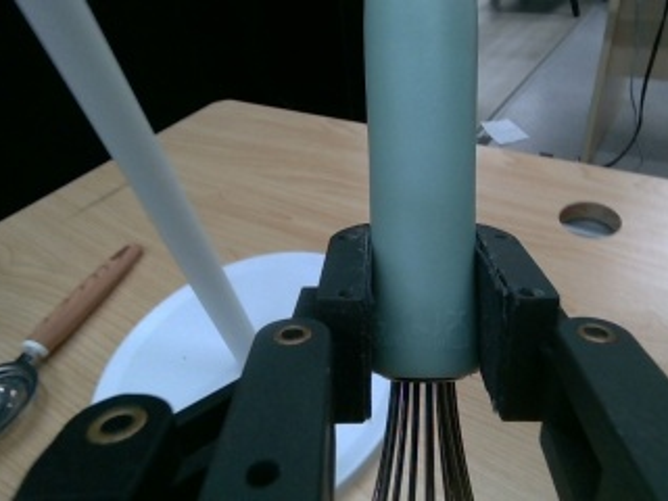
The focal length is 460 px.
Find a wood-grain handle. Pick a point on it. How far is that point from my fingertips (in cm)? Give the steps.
Where the fingertips would meet: pixel (429, 276), depth ≈ 11.2 cm
Wood-grain handle: pixel (67, 318), depth ≈ 34.1 cm
Ahead = object depth - fingertip depth = 34.1 - 11.2 = 22.9 cm
Right of the fingertips ≈ -25.5 cm
Down from the fingertips ≈ 4.5 cm
Distance = sqrt(ahead^2 + right^2 + down^2) = sqrt(22.9^2 + (-25.5)^2 + 4.5^2) = 34.6 cm
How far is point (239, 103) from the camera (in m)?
0.661
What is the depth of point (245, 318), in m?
0.271
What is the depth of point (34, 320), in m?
0.365
